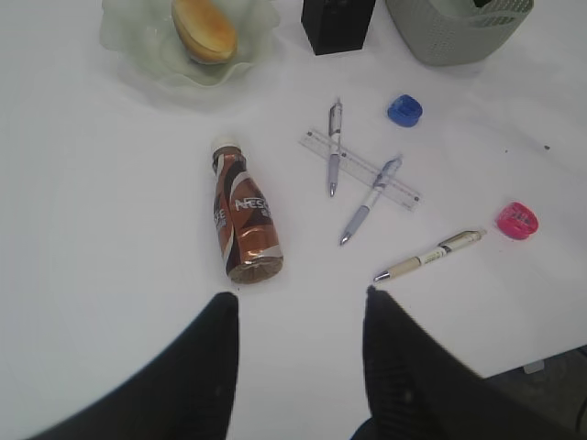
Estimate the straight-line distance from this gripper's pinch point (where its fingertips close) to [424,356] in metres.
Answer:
0.041

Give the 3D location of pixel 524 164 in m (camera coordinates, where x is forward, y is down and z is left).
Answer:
(0.579, -0.051, -0.293)

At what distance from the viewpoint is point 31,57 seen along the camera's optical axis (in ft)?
1.884

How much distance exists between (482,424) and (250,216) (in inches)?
14.94

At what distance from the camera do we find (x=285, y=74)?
0.609 m

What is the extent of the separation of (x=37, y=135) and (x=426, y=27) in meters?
0.498

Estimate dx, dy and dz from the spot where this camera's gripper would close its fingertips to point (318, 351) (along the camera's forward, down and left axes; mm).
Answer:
(320, 111, -22)

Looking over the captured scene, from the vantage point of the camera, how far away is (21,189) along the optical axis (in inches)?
19.12

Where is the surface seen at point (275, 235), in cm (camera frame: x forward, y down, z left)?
(44.3, 3.0, 1.8)

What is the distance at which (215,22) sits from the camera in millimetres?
550

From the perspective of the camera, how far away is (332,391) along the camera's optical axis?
1.394ft

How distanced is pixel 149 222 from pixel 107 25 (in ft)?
0.823

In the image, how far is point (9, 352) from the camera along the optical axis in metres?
0.410

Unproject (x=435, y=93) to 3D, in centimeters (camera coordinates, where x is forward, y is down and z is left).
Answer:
(62.2, -15.2, -19.3)

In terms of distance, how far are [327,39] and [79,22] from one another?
335mm

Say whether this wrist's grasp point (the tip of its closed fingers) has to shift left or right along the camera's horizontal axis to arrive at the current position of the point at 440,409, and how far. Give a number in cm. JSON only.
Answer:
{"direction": "right", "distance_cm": 2.0}

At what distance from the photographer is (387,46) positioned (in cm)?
65.7

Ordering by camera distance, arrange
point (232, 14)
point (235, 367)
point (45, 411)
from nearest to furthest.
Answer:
1. point (235, 367)
2. point (45, 411)
3. point (232, 14)

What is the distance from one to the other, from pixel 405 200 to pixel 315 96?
0.184 m

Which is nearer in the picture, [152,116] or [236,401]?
[236,401]

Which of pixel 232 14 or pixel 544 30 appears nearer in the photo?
pixel 232 14

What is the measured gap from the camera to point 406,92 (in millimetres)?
618

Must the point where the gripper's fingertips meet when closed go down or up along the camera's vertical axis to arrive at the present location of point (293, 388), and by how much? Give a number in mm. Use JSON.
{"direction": "down", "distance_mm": 139}

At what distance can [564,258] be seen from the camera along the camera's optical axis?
1.711ft

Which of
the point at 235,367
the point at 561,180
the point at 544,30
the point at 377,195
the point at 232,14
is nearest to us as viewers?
the point at 235,367

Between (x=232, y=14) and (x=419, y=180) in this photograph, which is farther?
(x=232, y=14)

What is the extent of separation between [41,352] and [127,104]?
295 millimetres
